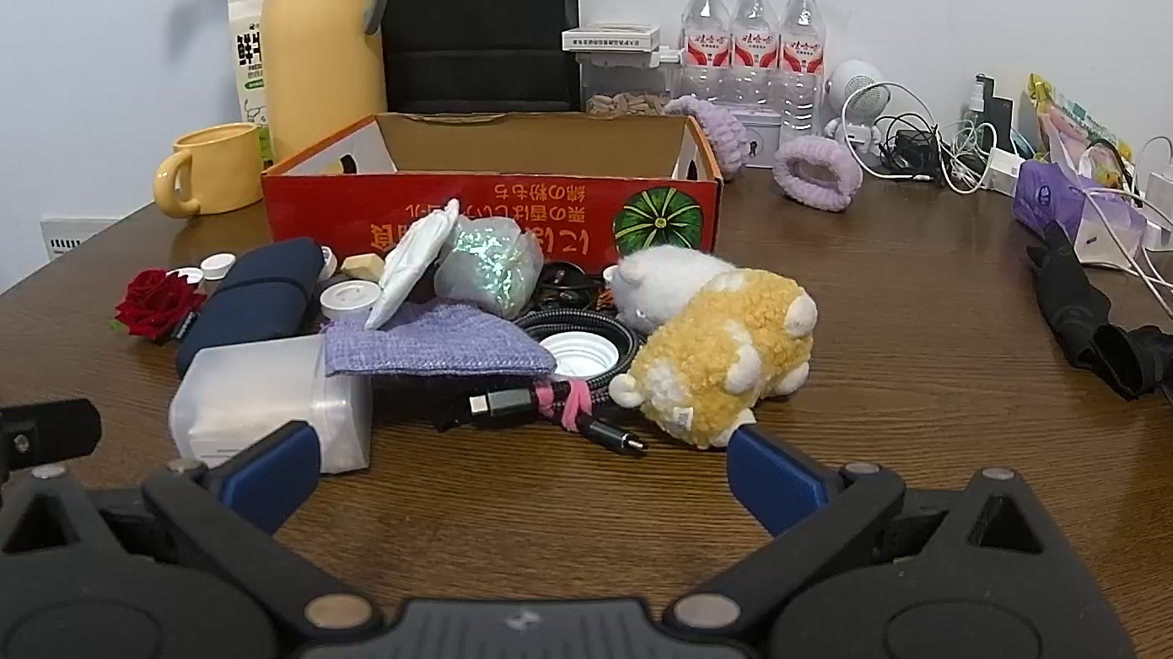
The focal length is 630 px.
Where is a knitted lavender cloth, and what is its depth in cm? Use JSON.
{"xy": [433, 342], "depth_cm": 26.1}
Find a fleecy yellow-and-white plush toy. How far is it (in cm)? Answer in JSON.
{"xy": [719, 355], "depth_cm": 24.2}
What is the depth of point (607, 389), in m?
0.275
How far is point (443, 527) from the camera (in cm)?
22.5
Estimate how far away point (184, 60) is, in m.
0.902
